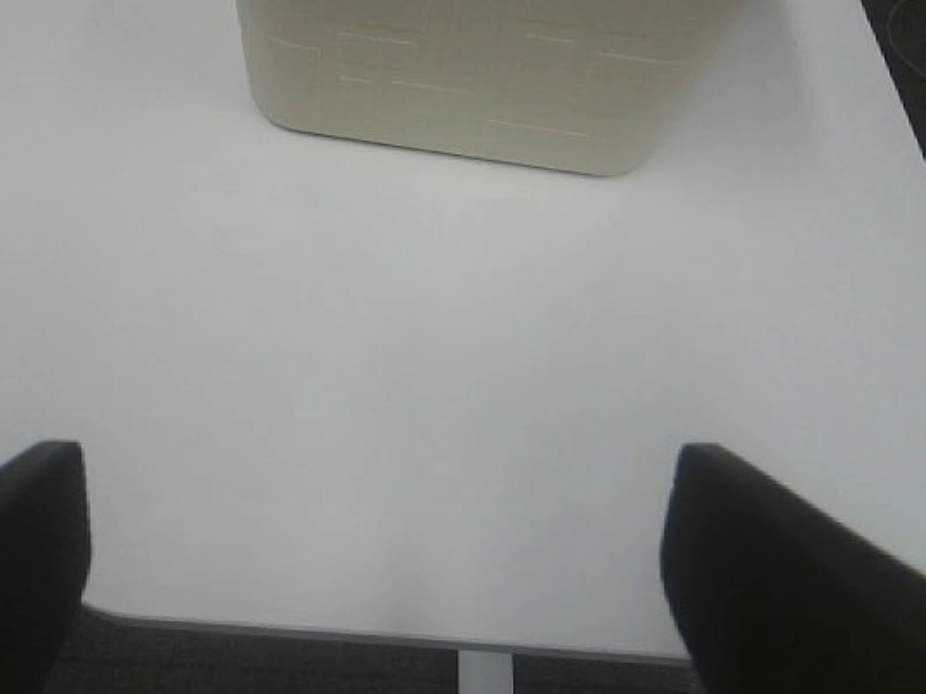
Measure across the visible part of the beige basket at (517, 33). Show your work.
True size ≈ 21.3 cm
Edges: (241, 34), (723, 34)
Size in the image = 723 - 241 = 482 px
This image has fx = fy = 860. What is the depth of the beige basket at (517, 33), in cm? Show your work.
Depth = focal length × true size / size in the image = 860 × 21.3 / 482 = 38.0 cm
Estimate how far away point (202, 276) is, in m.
0.411
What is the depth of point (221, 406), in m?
0.376
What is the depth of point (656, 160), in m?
0.474
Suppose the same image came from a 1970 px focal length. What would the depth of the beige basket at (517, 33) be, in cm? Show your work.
Depth = focal length × true size / size in the image = 1970 × 21.3 / 482 = 87.1 cm
